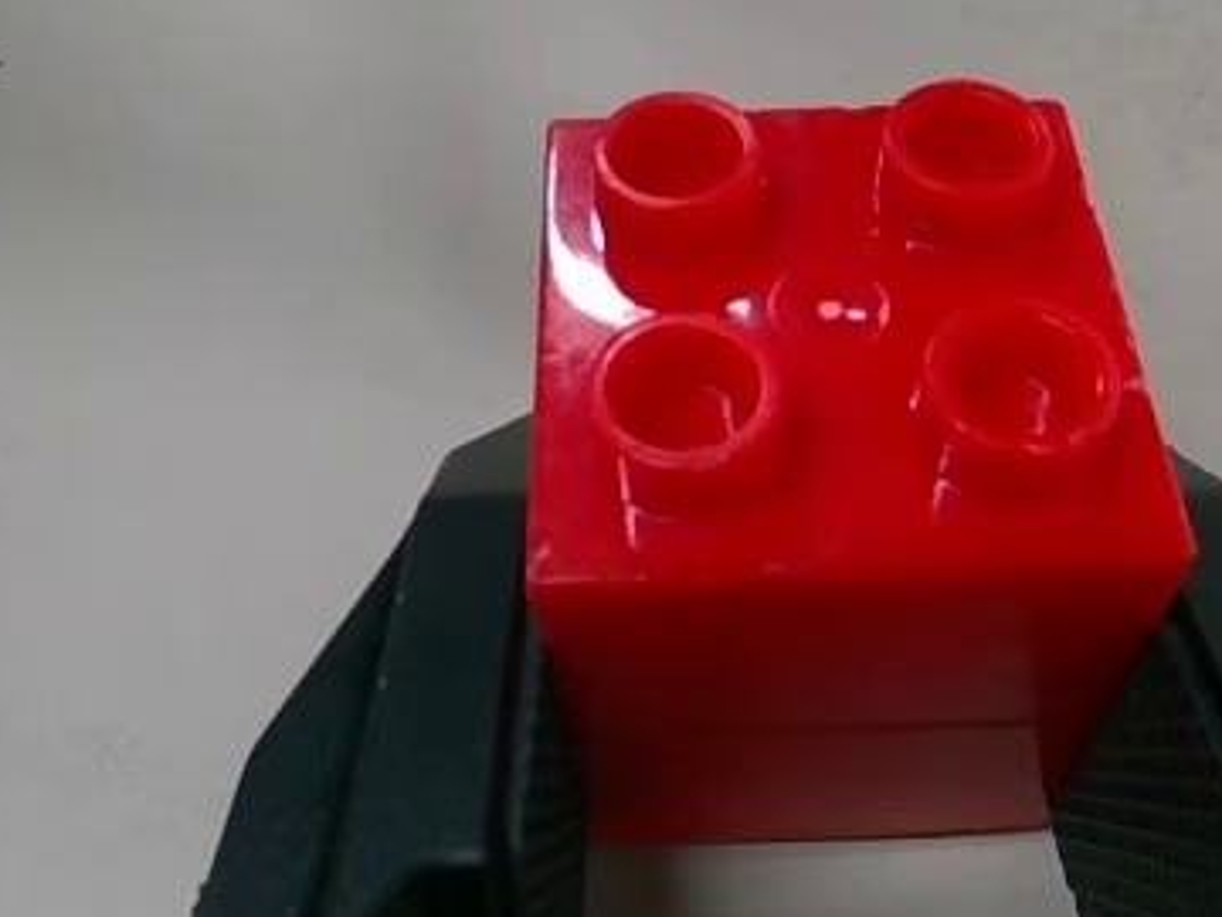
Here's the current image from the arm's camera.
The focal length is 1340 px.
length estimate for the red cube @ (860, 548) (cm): 4.4
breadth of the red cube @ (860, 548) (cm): 3.2
